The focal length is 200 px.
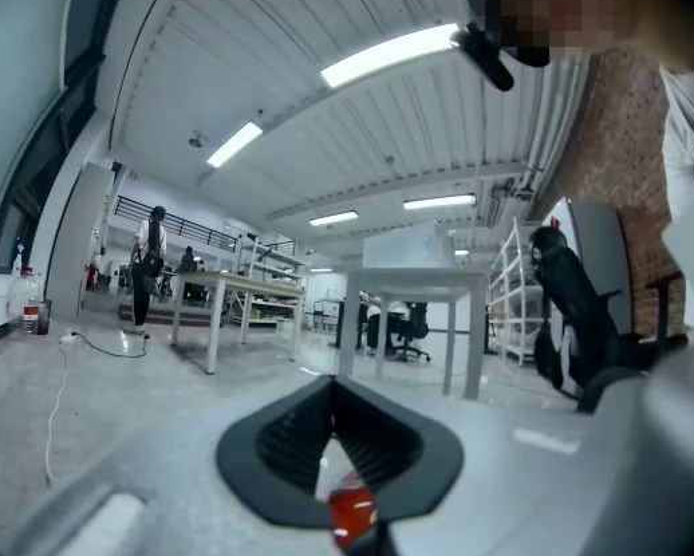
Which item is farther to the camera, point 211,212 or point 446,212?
point 211,212

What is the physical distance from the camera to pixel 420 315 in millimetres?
2467

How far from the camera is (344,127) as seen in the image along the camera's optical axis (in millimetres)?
2132

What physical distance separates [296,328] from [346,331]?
3.977 ft

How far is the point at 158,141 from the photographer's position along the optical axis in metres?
1.908

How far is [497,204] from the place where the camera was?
284.0 cm

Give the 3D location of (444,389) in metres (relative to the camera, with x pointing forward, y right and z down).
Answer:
(1.215, 0.663, 0.740)

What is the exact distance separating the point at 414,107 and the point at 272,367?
2934 mm

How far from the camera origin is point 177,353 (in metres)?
1.298

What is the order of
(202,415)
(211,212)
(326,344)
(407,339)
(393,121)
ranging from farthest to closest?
(211,212)
(326,344)
(407,339)
(393,121)
(202,415)

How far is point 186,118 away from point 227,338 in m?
2.915

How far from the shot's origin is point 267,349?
7.011ft

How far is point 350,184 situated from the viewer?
10.692ft

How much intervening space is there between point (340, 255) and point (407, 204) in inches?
92.33

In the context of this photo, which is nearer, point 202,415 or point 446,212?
point 202,415

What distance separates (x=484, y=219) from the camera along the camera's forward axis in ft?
12.530

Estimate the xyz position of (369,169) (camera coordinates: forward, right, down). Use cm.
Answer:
(288.1, 35.9, -165.0)
